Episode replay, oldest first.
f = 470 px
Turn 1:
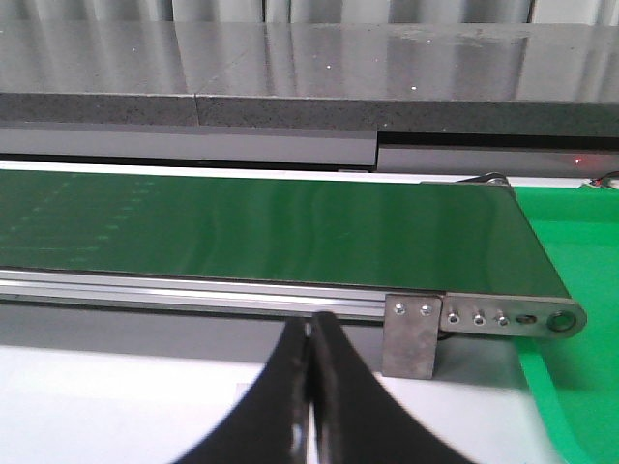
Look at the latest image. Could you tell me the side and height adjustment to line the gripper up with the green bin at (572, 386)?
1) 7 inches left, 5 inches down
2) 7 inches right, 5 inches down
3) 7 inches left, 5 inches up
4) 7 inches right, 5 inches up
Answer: 2
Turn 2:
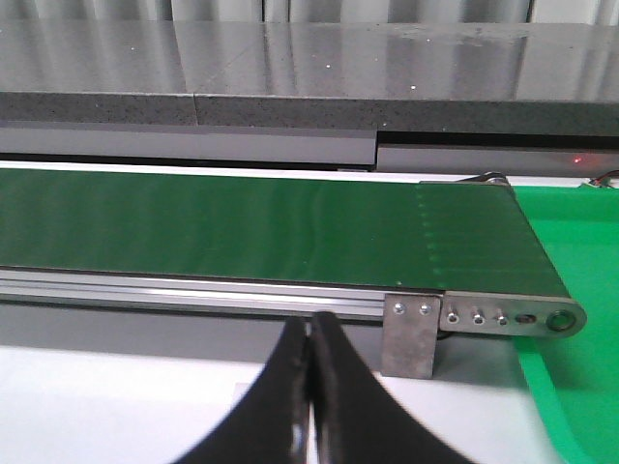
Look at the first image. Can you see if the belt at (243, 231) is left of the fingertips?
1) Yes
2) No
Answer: 1
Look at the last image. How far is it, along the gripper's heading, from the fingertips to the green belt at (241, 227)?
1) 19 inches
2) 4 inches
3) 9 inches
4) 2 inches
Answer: 3
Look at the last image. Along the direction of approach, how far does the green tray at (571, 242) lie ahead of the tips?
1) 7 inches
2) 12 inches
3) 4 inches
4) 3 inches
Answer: 2
